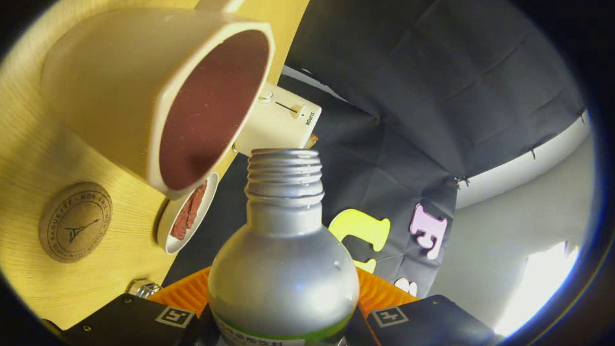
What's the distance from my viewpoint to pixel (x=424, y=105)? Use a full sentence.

Pixel (x=424, y=105) has a depth from the camera of 0.92 m.

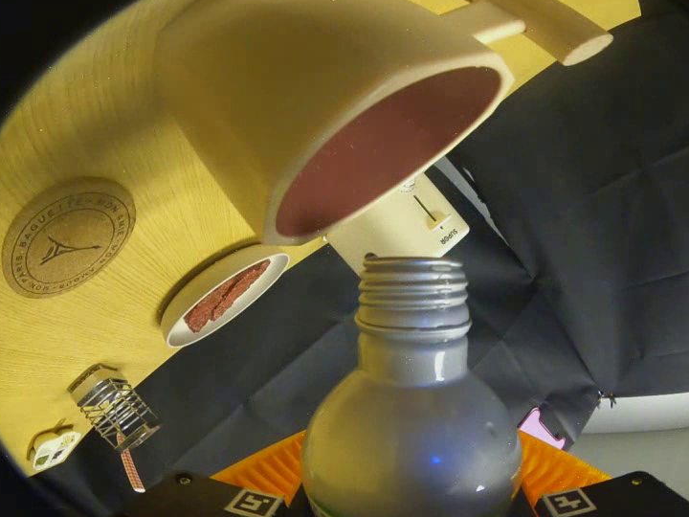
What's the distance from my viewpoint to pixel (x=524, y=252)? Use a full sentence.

Pixel (x=524, y=252) has a depth from the camera of 0.98 m.

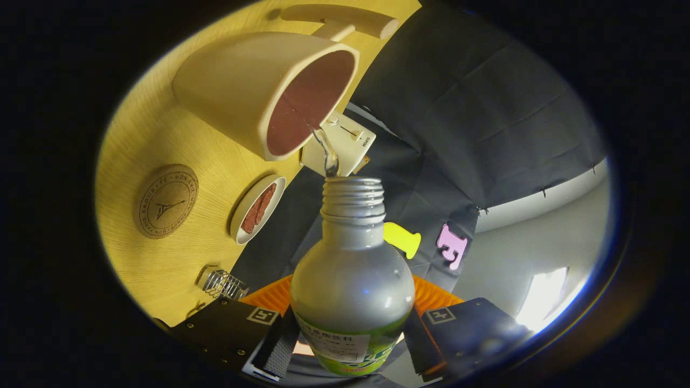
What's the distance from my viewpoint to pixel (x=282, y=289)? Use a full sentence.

Pixel (x=282, y=289) has a depth from the camera of 0.09 m.

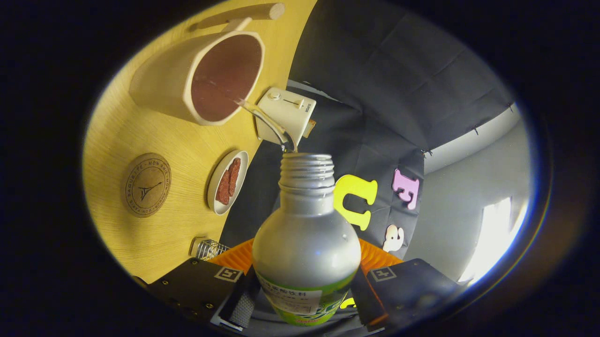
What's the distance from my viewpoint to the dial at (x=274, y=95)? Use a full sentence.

The dial at (x=274, y=95) has a depth from the camera of 0.38 m.

